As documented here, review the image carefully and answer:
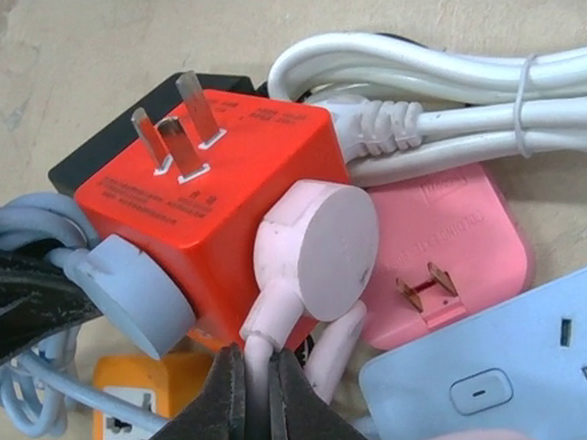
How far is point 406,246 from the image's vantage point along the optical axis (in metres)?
0.201

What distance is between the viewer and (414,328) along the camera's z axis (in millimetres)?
191

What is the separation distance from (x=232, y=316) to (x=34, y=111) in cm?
27.0

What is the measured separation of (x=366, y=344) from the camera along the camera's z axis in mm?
217

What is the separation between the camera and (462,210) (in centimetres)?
19.5

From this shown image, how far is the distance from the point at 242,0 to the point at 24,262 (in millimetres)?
162

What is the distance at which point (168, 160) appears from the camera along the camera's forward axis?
0.169 metres

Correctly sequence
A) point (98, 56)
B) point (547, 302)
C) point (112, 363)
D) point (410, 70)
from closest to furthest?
point (547, 302), point (410, 70), point (112, 363), point (98, 56)

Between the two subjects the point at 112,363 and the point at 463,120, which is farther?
the point at 112,363

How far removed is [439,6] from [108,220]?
0.481 feet

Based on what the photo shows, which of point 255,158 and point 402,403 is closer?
point 255,158

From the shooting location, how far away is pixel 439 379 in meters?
0.180

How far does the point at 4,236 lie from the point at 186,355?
0.308 ft

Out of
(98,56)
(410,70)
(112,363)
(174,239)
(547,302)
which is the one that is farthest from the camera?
(98,56)

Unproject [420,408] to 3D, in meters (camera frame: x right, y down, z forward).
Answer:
(0.040, 0.060, 0.182)

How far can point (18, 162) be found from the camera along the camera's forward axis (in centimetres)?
36.4

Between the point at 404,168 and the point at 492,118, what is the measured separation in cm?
3.2

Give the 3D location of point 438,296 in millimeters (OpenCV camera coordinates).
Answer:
(47, 25, 190)

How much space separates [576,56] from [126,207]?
0.133 metres

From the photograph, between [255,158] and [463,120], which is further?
[463,120]

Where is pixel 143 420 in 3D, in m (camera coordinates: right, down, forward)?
(-0.060, 0.080, 0.224)

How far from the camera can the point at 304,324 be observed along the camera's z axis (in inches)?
6.16

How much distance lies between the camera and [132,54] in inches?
12.37
